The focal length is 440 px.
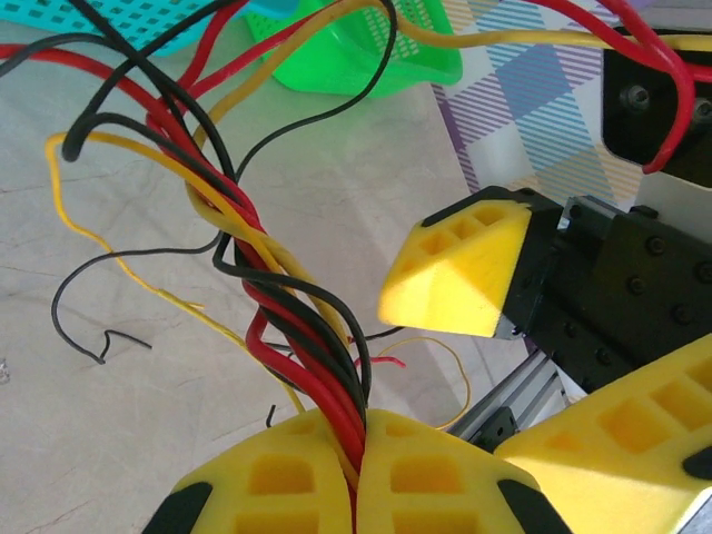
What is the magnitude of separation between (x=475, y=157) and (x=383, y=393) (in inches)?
19.27

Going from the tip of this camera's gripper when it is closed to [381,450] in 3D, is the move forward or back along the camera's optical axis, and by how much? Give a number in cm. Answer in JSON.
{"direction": "back", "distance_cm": 2.0}

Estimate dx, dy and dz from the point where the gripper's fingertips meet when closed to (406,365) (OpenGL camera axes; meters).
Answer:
(0.053, -0.057, -0.322)

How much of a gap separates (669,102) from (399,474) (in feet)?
0.41

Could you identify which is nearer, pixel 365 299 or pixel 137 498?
pixel 137 498

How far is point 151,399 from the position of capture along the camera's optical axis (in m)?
0.24

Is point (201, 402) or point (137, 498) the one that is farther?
point (201, 402)

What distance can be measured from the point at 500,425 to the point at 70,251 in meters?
0.45

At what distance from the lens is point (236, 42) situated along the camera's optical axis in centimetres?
37.8

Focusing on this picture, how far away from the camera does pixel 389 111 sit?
1.794ft

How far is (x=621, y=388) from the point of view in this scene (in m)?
0.10

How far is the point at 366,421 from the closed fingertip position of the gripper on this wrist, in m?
0.01

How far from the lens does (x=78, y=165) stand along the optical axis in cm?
25.0

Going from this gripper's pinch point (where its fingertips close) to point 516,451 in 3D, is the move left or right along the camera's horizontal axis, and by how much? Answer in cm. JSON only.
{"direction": "right", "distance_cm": 3.5}

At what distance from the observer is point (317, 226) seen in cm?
38.4

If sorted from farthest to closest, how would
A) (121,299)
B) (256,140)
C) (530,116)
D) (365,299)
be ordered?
(530,116) > (365,299) > (256,140) > (121,299)

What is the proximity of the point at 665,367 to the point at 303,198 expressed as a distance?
0.32 meters

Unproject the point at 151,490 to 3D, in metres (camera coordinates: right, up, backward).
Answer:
(-0.104, -0.116, -0.227)

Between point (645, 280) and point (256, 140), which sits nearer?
point (645, 280)

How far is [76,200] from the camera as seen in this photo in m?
0.24

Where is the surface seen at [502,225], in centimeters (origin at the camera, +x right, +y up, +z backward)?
(5.2, 1.5, -15.0)

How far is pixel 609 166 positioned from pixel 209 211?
26.33 inches

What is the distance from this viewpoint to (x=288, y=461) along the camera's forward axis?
72 millimetres

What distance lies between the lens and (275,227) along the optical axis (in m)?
0.35

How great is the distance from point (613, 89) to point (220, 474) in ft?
0.50

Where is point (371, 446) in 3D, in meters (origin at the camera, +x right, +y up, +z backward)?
(0.004, -0.030, -0.074)

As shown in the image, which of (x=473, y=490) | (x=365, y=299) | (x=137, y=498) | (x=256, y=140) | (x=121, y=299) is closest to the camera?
(x=473, y=490)
